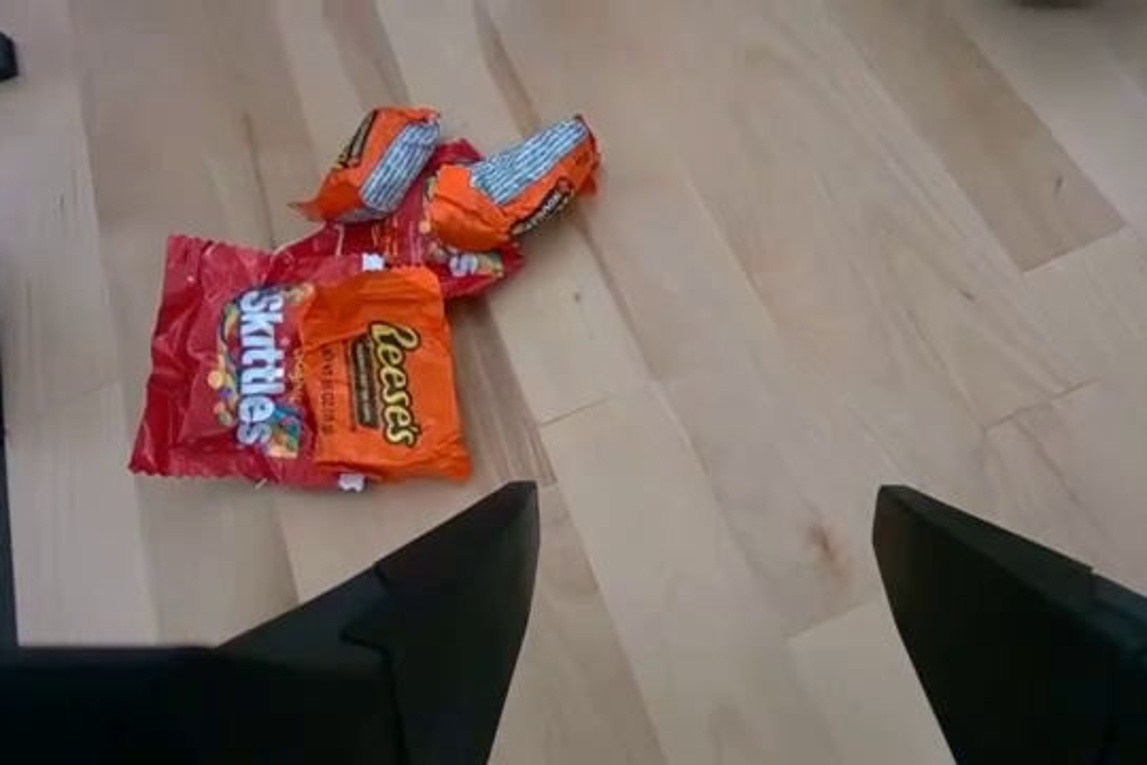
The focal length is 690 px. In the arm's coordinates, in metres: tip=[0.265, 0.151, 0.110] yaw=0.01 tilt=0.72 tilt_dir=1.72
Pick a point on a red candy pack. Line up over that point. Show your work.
Red candy pack: pixel (226, 426)
Spot straight below the gripper: (727, 572)
Offset right in the image ≈ -0.164 m
Offset up in the image ≈ 0.045 m
Image right, in the arm's axes = (cos(yaw), sin(yaw)) = (cos(0.01), sin(0.01)) = (1.000, 0.010)
Image up, in the arm's axes = (-sin(yaw), cos(yaw)) = (-0.010, 1.000)
Move = offset right × image right + offset up × image up = -0.164 × (1.000, 0.010) + 0.045 × (-0.010, 1.000) = (-0.164, 0.043) m
Target = tip + move = (0.265, 0.151) + (-0.164, 0.043) = (0.101, 0.194) m
Distance to move = √((-0.164)² + 0.043²) = 0.170 m
Already lined up (within 0.02 m)? 0.170 ≥ 0.02, so no
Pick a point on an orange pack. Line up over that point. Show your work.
Orange pack: pixel (377, 362)
Spot straight below the gripper: (727, 572)
Offset right in the image ≈ -0.114 m
Offset up in the image ≈ 0.066 m
Image right, in the arm's axes = (cos(yaw), sin(yaw)) = (cos(0.01), sin(0.01)) = (1.000, 0.010)
Image up, in the arm's axes = (-sin(yaw), cos(yaw)) = (-0.010, 1.000)
Move = offset right × image right + offset up × image up = -0.114 × (1.000, 0.010) + 0.066 × (-0.010, 1.000) = (-0.115, 0.065) m
Target = tip + move = (0.265, 0.151) + (-0.115, 0.065) = (0.150, 0.216) m
Distance to move = √((-0.115)² + 0.065²) = 0.132 m
Already lined up (within 0.02 m)? 0.132 ≥ 0.02, so no
